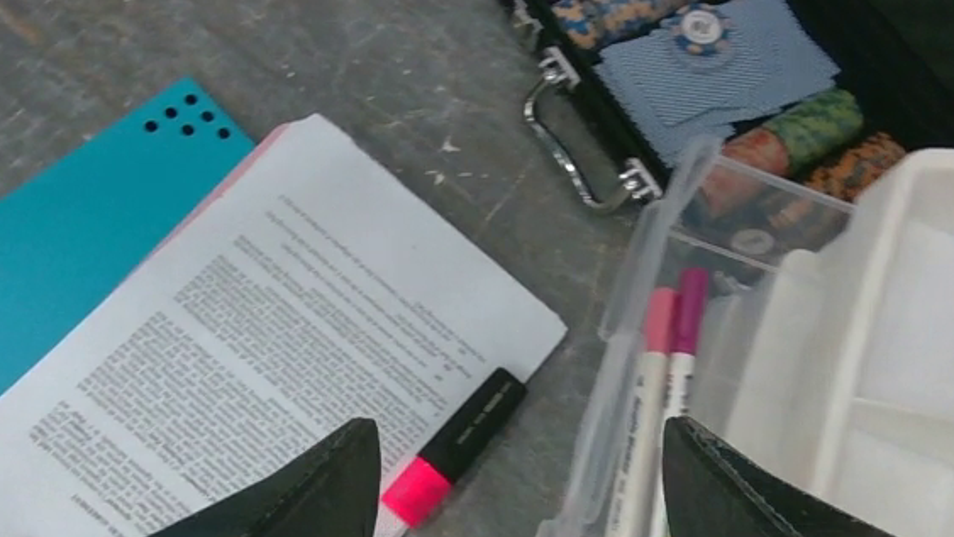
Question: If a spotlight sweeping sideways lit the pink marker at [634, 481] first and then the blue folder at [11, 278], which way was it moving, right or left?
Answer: left

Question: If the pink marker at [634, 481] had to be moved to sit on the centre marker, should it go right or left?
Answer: left

